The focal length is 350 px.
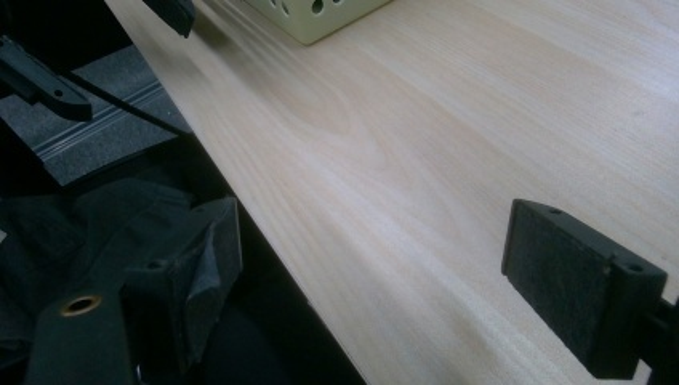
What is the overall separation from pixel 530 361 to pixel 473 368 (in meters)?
0.019

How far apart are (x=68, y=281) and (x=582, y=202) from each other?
308 millimetres

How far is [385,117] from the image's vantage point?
7.14 inches

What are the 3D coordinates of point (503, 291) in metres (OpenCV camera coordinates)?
(0.061, 0.036, 0.128)

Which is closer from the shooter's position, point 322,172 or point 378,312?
point 378,312

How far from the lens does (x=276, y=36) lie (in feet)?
0.761

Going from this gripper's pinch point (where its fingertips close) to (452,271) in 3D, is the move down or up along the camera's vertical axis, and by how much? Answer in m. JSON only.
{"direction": "down", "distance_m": 0.024}

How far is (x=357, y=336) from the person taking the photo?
12.5 centimetres

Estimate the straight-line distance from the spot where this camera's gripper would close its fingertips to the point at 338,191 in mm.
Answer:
49

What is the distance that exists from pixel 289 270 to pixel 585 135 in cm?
14.9

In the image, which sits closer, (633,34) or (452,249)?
(452,249)

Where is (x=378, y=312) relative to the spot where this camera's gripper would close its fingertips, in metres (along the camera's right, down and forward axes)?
(0.006, 0.038, 0.017)

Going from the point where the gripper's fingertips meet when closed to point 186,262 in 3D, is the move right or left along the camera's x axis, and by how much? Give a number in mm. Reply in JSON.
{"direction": "left", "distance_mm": 39}

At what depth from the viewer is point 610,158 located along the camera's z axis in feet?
0.503

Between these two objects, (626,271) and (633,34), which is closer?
(626,271)

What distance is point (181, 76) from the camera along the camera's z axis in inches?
8.74

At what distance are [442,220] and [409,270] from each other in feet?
0.087

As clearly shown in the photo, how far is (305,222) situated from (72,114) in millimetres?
121

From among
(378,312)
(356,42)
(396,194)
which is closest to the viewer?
(378,312)

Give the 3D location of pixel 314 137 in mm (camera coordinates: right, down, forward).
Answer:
(-12, -29, 180)

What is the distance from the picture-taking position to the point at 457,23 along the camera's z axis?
217 mm

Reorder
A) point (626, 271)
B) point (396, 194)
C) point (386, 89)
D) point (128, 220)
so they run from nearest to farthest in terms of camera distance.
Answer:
point (626, 271) < point (396, 194) < point (386, 89) < point (128, 220)

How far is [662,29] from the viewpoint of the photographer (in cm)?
19.2

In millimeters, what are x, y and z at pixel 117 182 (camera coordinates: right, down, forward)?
(-198, -9, 311)

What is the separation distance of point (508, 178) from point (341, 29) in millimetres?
144

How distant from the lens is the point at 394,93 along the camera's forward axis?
0.624 feet

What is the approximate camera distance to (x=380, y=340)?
12.3 cm
